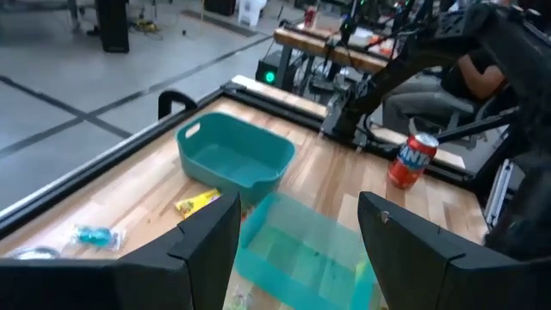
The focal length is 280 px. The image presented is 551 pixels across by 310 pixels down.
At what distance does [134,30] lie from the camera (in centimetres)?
374.9

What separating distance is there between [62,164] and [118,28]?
6.573ft

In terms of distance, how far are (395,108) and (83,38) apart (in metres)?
3.459

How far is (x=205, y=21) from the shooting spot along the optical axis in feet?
15.803

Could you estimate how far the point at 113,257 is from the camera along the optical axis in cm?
37.2

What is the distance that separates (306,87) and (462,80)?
1.393 metres

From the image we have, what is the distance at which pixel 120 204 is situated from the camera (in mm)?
440

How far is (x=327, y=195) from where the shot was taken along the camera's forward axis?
57.0cm

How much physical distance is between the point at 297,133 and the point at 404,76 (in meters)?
0.297

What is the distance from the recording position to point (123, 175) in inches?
19.31

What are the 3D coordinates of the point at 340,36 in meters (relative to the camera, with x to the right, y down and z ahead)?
(0.408, -0.779, 1.793)

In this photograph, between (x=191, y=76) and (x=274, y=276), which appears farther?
(x=191, y=76)

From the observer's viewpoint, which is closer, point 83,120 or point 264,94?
point 264,94

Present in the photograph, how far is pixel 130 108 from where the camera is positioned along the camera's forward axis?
2.248 metres

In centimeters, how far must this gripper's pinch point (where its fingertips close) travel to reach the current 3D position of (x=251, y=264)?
29.2

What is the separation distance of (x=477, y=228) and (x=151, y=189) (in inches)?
25.94

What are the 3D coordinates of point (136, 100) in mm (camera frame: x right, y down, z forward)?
(-1208, -488, 2378)

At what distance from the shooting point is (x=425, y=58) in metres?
0.473

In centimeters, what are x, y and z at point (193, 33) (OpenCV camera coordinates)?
(-126.8, -187.3, 418.7)

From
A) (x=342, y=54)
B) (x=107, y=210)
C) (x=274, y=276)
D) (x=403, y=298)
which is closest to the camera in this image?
(x=403, y=298)

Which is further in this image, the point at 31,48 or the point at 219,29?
the point at 219,29

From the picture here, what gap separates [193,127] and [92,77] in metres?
2.579

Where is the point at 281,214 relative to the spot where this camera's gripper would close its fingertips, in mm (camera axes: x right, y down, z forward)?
(-2, 76, 355)

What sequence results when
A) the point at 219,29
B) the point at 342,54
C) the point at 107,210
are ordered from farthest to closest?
1. the point at 219,29
2. the point at 342,54
3. the point at 107,210

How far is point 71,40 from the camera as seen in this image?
9.995ft

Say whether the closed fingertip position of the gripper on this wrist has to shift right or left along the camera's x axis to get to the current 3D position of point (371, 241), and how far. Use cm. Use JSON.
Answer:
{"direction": "right", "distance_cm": 2.2}

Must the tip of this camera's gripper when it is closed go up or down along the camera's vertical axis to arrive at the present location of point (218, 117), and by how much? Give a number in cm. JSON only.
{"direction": "up", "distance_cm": 10.2}
